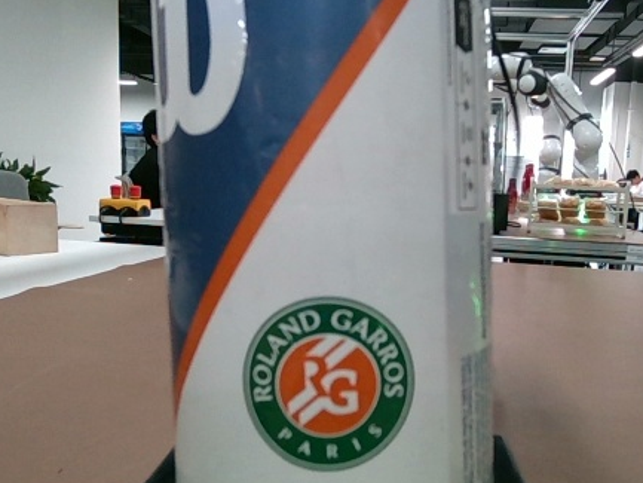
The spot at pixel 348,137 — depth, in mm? 92 millimetres.
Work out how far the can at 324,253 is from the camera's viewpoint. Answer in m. 0.093 metres.
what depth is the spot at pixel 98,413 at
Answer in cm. 38.3 centimetres.
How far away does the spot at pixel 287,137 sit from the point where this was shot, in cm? 9.3 centimetres.
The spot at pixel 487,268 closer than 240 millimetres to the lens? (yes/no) Yes.
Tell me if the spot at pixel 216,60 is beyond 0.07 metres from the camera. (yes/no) Yes.
